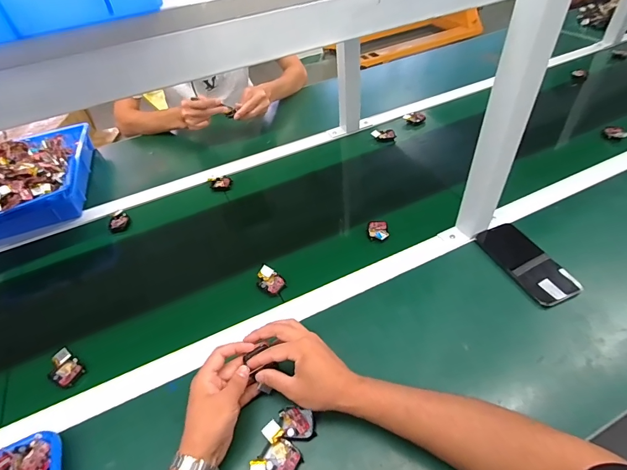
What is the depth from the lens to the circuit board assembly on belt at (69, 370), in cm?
52.4
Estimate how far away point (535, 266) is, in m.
0.586
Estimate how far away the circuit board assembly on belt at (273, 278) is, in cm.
60.6
